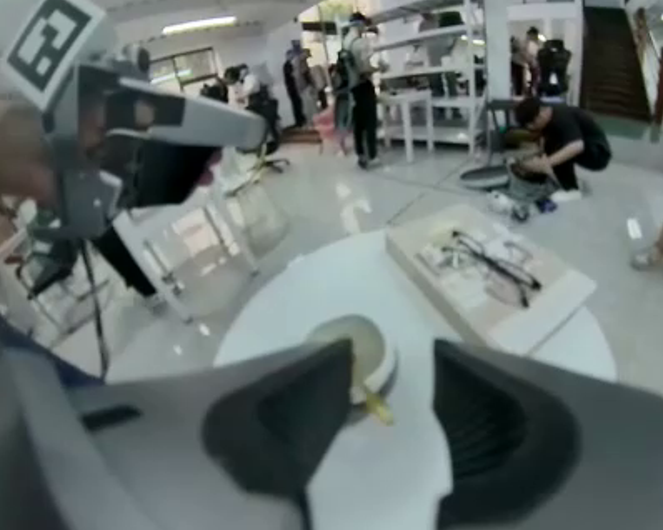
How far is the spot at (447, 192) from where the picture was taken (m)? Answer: 1.819 m.
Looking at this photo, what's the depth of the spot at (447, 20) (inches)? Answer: 68.4 in.
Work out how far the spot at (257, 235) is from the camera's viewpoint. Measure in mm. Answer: 2021 mm.
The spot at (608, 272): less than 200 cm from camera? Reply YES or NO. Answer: YES.
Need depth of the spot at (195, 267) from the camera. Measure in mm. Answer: 2044 mm.
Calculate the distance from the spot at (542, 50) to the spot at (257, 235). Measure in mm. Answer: 4393 mm.
